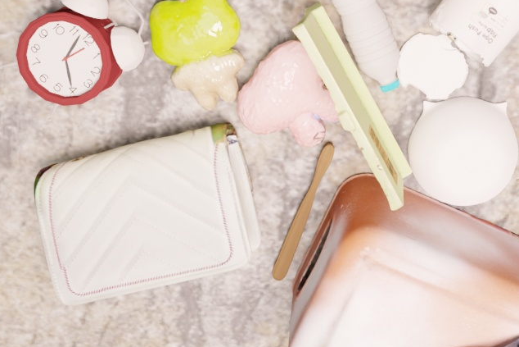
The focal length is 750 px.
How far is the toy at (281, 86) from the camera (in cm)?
74.7
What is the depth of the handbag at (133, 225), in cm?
75.2
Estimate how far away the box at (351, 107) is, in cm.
70.2
